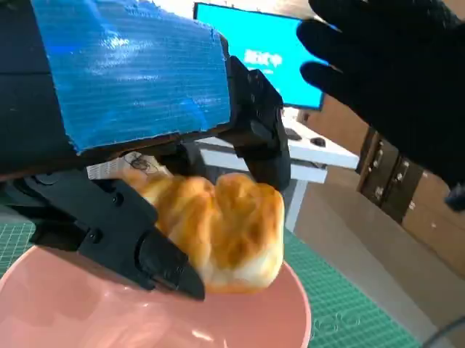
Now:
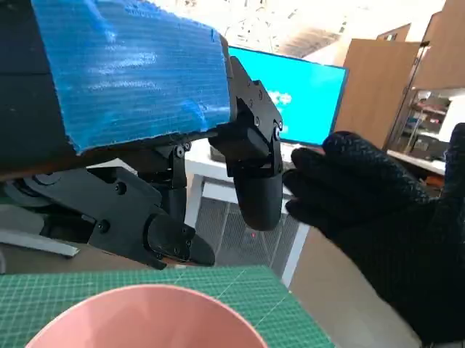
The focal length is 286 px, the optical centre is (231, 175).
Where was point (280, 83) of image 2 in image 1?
[270, 44]
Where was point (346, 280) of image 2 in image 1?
[341, 245]
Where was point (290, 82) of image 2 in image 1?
[280, 42]
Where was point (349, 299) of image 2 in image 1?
[345, 263]
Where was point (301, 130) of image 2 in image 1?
[293, 93]
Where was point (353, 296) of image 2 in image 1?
[349, 260]
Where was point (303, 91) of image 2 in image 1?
[293, 51]
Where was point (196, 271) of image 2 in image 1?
hidden
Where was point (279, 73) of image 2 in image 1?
[268, 33]
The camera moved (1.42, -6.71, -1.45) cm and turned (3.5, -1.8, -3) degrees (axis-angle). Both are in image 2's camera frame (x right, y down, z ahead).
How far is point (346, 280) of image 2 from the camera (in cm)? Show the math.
In image 1: (341, 245)
Lens distortion: small
Without the rotation = (341, 245) rotated by (-3.5, 1.8, 3) degrees = (349, 271)
Parallax in y = 271 - 280 = -9 px, too small to triangulate
Estimated depth ≈ 194.0 cm
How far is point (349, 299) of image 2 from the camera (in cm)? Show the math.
In image 1: (345, 263)
Lens distortion: small
Without the rotation = (345, 263) rotated by (-3.5, 1.8, 3) degrees = (353, 290)
Parallax in y = 290 - 299 = -9 px, too small to triangulate
Estimated depth ≈ 174.9 cm
